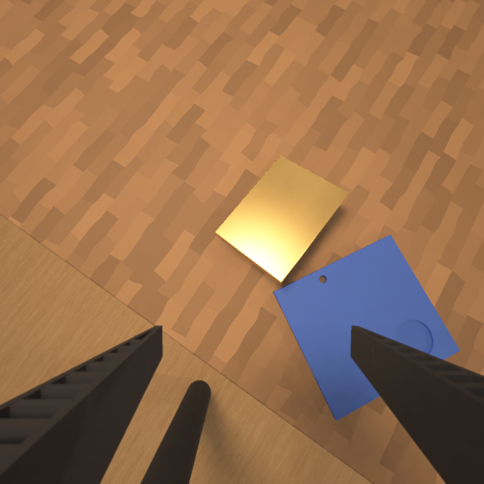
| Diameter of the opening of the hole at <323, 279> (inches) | 0.4 |
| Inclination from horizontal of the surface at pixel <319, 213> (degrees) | 12 |
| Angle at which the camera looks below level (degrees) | 79 |
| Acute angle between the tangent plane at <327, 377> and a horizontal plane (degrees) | 0 |
